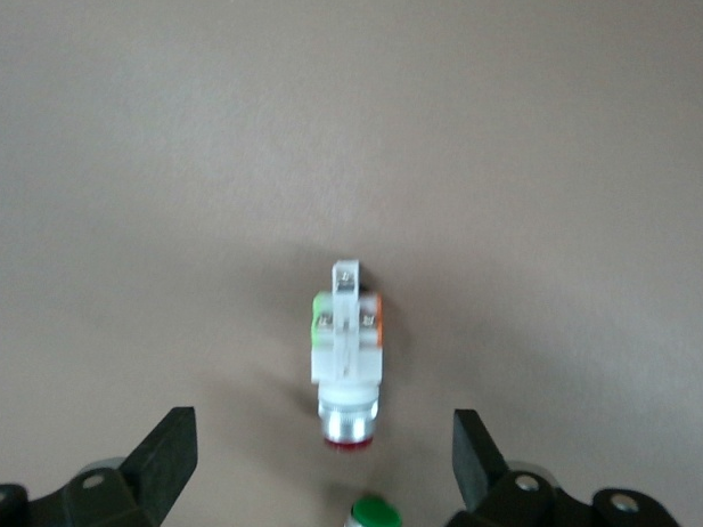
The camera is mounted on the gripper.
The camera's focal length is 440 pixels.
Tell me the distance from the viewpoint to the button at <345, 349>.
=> approximately 191 millimeters
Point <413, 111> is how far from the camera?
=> approximately 216 millimeters
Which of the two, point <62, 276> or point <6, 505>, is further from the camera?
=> point <62, 276>
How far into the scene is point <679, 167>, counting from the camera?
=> approximately 214 millimeters
